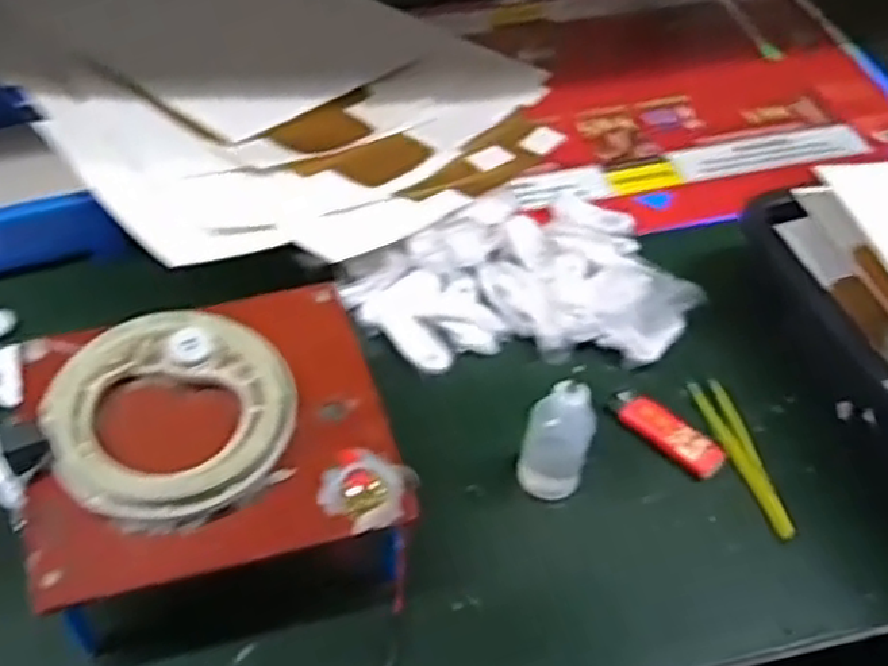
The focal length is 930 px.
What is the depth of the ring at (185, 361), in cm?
51.3
